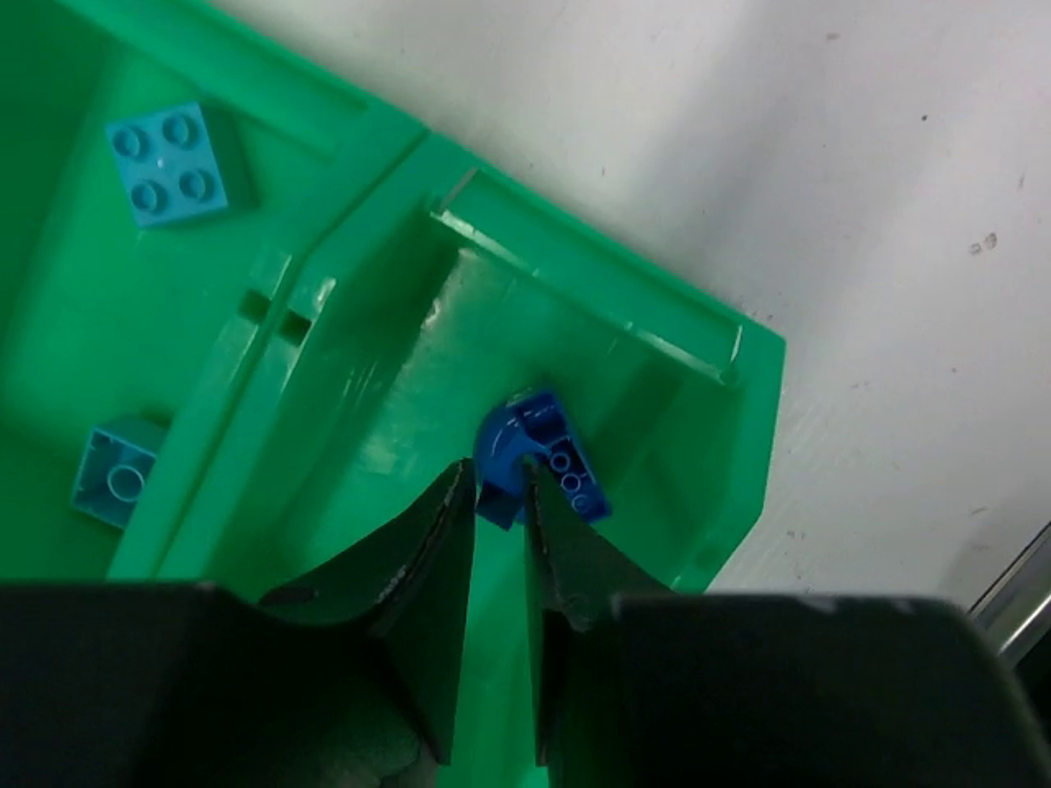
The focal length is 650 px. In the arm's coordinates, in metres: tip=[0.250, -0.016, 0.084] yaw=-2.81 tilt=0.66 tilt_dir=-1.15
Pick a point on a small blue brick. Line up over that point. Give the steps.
Small blue brick: pixel (122, 447)
Spot straight below the gripper: (520, 408)
Error right in the picture ≈ -0.137 m
Error up in the picture ≈ -0.016 m
Picture right, in the arm's axes = (cos(yaw), sin(yaw)) = (cos(-2.81), sin(-2.81)) = (-0.946, -0.326)
Picture up, in the arm's axes = (-sin(yaw), cos(yaw)) = (0.326, -0.946)
Move = error right * picture right + error up * picture up = -0.137 * (-0.946, -0.326) + (-0.016) * (0.326, -0.946) = (0.124, 0.060) m
Goal = tip + move = (0.250, -0.016) + (0.124, 0.060) = (0.374, 0.044) m
Distance to move = sqrt(0.124^2 + 0.060^2) = 0.138 m
Lined up before the move (within 0.02 m)? 0.138 >= 0.02, so no
